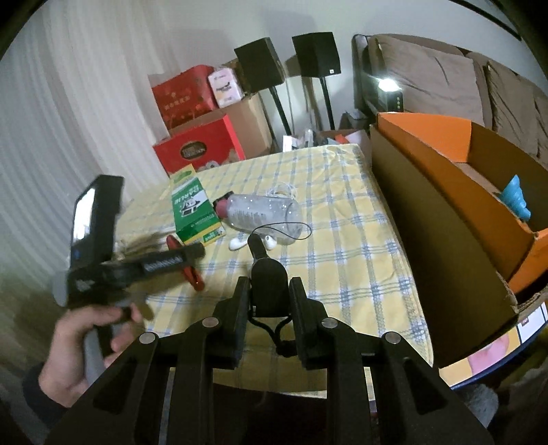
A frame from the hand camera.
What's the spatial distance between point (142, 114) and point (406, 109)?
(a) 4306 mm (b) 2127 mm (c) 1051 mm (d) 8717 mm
(c)

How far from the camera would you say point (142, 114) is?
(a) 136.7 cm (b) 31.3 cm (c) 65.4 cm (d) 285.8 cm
(c)

